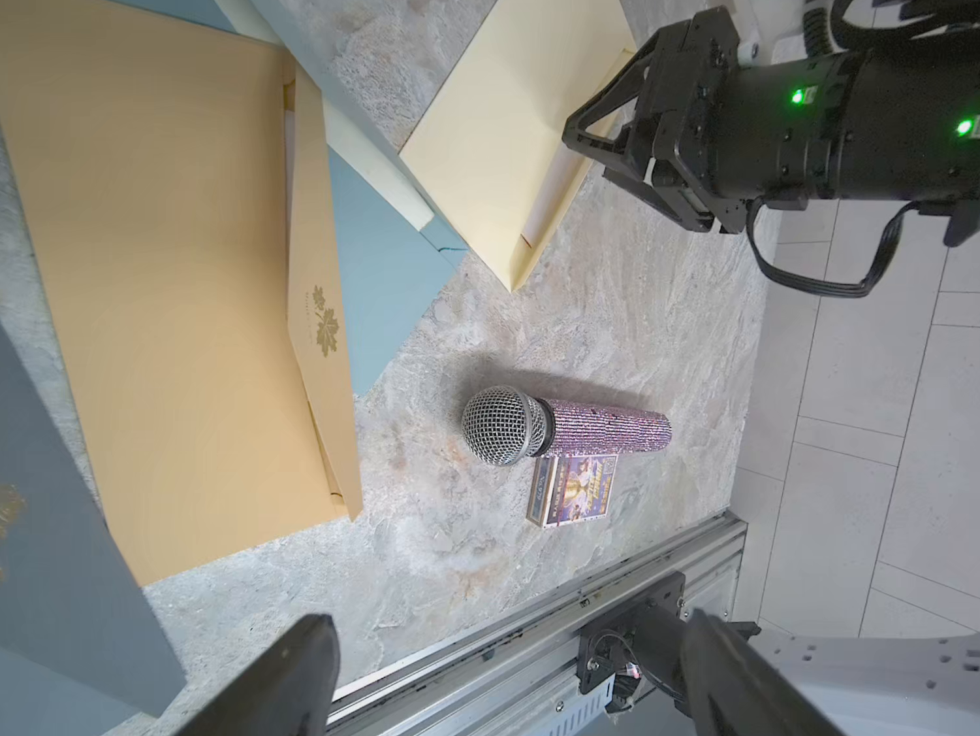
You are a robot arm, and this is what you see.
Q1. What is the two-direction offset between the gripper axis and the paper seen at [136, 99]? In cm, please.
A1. 14.4 cm left, then 10.4 cm up

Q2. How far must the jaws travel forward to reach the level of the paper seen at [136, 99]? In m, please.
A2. 0.134 m

